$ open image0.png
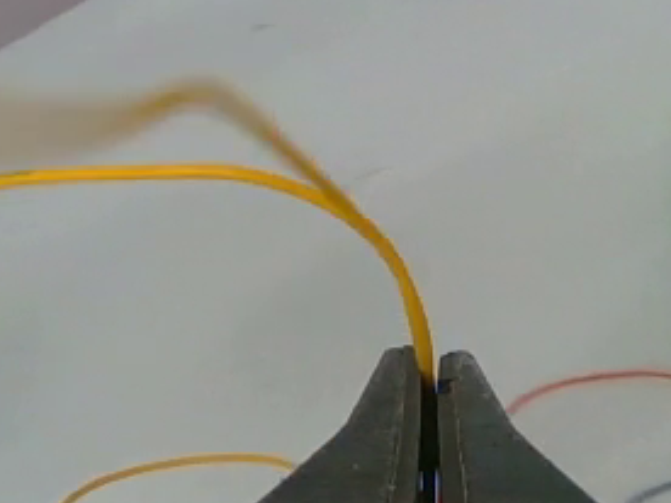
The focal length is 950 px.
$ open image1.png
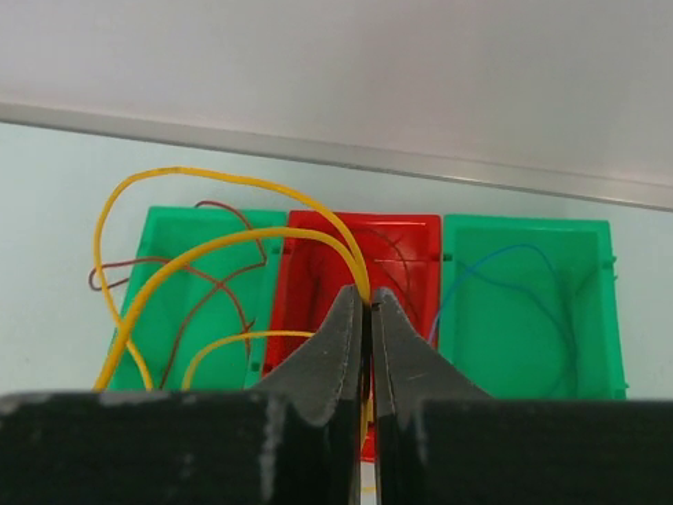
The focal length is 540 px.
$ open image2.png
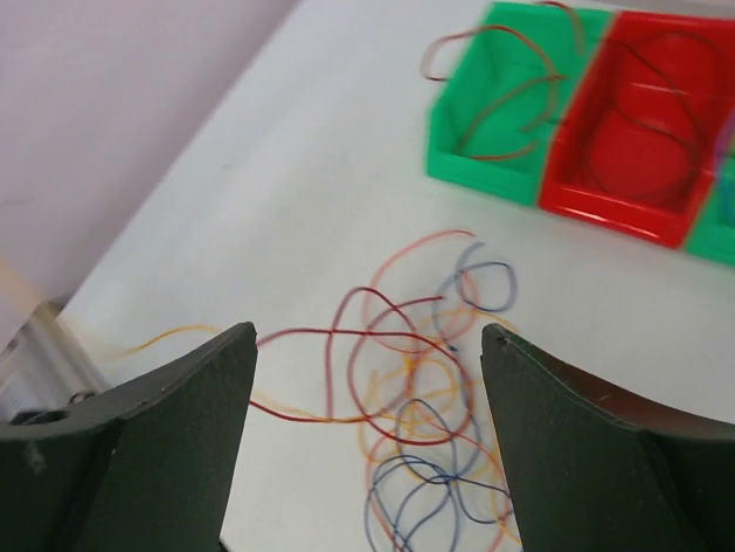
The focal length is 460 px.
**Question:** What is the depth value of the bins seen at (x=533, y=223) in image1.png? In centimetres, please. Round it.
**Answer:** 39

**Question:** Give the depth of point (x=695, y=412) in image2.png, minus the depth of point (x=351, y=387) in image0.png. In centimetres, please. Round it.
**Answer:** -13

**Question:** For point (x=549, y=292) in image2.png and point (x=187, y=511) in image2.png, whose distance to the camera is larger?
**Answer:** point (x=549, y=292) in image2.png

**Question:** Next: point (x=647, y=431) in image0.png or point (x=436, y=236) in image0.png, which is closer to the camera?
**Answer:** point (x=647, y=431) in image0.png

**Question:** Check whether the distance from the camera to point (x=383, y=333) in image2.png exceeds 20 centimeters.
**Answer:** yes

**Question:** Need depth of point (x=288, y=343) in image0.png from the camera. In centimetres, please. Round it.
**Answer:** 49

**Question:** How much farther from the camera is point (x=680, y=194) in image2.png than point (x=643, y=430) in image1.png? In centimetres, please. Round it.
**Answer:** 36

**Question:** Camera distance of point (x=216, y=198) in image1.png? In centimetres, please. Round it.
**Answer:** 54

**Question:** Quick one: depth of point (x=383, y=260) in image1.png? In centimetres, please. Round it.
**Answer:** 46

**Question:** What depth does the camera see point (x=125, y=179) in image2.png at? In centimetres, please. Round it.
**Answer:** 70

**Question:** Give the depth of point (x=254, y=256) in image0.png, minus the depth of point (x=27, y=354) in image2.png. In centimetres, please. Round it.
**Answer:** -14

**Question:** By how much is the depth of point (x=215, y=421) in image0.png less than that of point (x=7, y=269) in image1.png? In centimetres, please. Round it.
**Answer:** 8

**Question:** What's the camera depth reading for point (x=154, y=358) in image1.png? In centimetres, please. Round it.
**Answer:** 47

